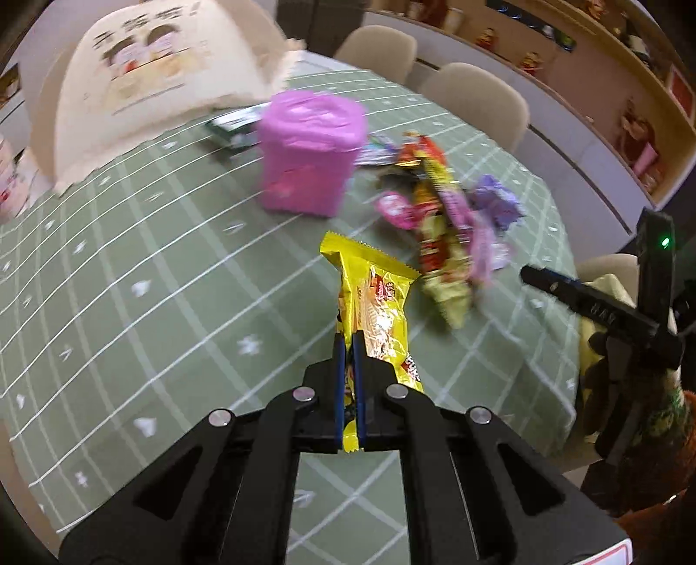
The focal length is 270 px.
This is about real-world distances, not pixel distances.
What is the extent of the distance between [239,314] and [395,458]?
0.152m

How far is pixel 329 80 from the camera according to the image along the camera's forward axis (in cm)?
45.3

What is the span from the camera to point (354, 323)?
0.134 meters

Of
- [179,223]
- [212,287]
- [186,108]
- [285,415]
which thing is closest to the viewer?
[285,415]

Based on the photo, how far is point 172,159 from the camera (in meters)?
0.249

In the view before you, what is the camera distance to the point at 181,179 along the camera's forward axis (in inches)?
9.27

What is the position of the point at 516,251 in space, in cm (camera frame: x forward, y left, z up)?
(29.1, -21.9, 3.4)

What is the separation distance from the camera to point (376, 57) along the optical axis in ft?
2.814

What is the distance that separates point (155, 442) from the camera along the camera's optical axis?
0.120 meters

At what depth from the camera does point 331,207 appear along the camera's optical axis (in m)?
0.232

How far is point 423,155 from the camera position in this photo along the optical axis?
0.873ft

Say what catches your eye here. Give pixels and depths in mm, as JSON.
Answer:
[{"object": "table", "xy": [144, 270], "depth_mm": 179}, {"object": "pink bin", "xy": [309, 152], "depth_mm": 171}]

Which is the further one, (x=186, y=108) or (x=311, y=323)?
(x=186, y=108)

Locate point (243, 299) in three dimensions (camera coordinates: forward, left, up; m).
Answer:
(0.189, 0.076, -0.016)

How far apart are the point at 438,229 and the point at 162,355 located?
0.814ft

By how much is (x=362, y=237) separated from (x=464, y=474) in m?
0.209

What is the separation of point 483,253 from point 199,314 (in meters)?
0.248
